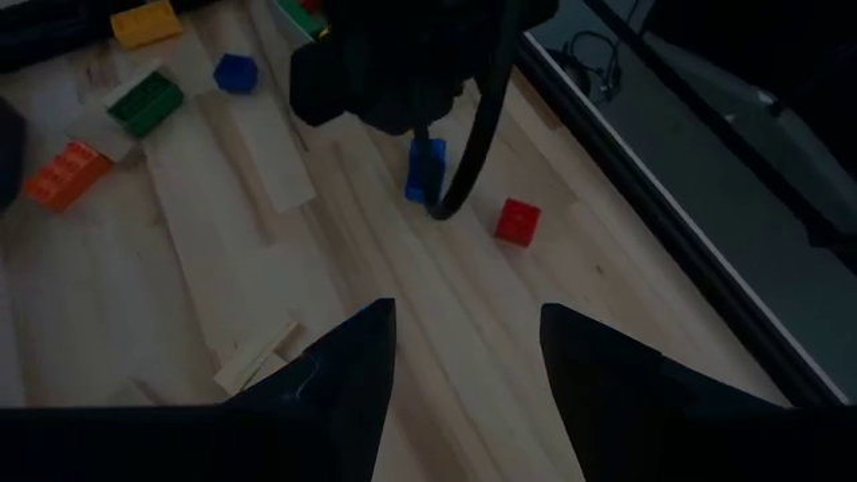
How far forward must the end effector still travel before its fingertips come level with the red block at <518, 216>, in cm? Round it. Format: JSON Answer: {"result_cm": 27}
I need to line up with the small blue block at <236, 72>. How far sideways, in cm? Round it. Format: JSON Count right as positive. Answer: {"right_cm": -21}
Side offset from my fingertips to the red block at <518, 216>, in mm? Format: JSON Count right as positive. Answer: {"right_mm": 65}
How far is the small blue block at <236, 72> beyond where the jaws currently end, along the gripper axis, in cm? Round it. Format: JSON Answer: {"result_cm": 38}
